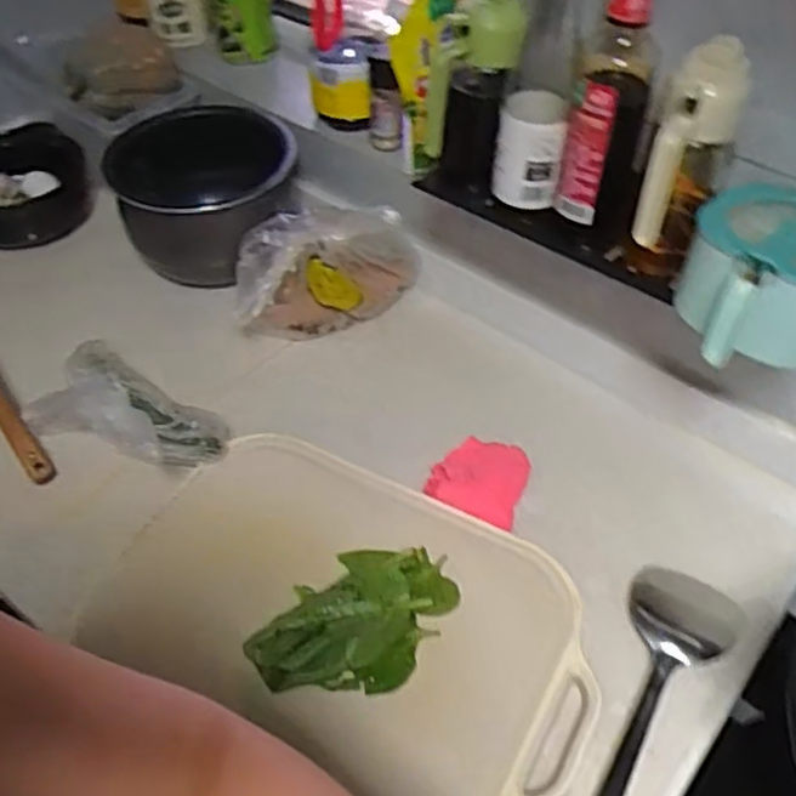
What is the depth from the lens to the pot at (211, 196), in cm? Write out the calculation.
Edge pixels: (101, 168), (296, 168)
True size across the line of sight ≈ 24.9 cm
Size in the image = 296 - 101 = 195 px
Focal length ≈ 830 px
Depth = focal length · true size / size in the image = 830 · 24.9 / 195 = 106.0 cm
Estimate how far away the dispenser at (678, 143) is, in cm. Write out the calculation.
Edge pixels: (728, 35), (651, 276)
True size across the line of sight ≈ 20.8 cm
Size in the image = √((728 - 651)² + (276 - 35)²) = 253 px
Depth = focal length · true size / size in the image = 830 · 20.8 / 253 = 68.2 cm
